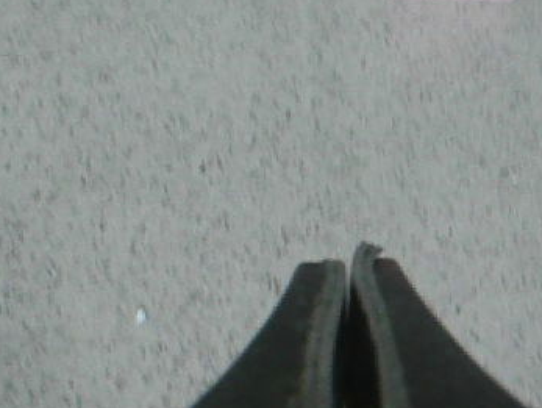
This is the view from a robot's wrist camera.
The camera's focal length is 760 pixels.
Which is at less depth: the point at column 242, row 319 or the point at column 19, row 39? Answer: the point at column 242, row 319
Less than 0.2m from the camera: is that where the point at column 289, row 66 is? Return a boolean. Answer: false
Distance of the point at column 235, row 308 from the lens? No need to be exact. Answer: 0.28m
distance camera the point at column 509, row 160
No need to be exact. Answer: 0.31m
